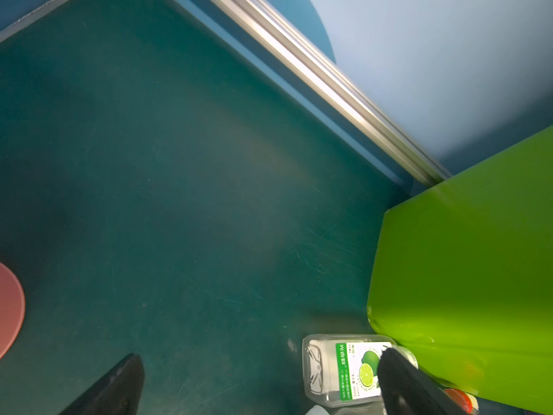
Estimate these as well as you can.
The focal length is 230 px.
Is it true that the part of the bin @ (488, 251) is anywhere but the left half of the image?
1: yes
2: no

1

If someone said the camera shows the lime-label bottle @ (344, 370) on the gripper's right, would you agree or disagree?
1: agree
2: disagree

1

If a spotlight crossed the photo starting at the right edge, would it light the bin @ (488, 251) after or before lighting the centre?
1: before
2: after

1

